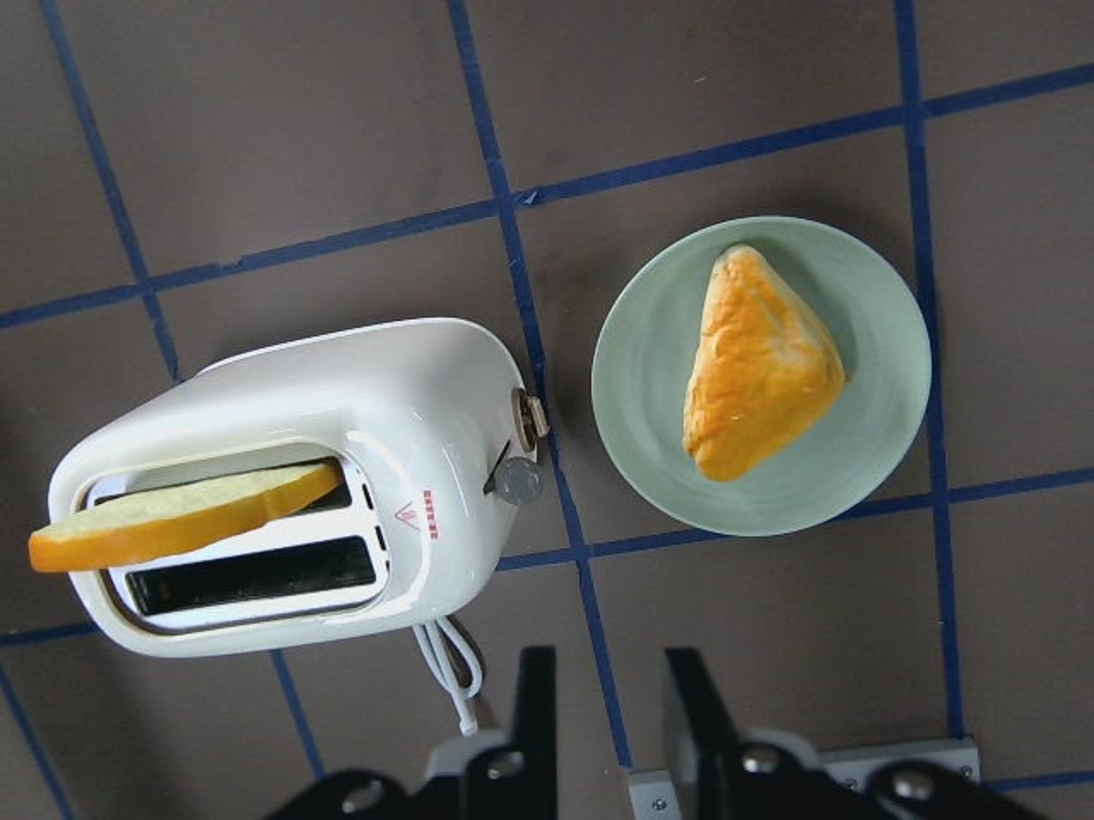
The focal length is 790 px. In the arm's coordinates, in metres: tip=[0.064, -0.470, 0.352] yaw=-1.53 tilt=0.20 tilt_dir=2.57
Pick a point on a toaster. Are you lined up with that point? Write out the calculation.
Toaster: pixel (404, 400)
Spot straight below the gripper: (636, 360)
Error right in the picture ≈ -0.104 m
Error up in the picture ≈ 0.009 m (measured parallel to the ground, though from here the point appears below the landing spot)
Picture right, in the arm's axes = (cos(yaw), sin(yaw)) = (cos(-1.53), sin(-1.53)) = (0.041, -0.999)
Picture up, in the arm's axes = (-sin(yaw), cos(yaw)) = (0.999, 0.041)
Move = error right × picture right + error up × picture up = -0.104 × (0.041, -0.999) + 0.009 × (0.999, 0.041) = (0.005, 0.104) m
Goal = tip + move = (0.064, -0.470) + (0.005, 0.104) = (0.069, -0.366) m
Length of the move = √(0.005² + 0.104²) = 0.104 m
Lined up (within 0.02 m)? 0.104 ≥ 0.02, so no
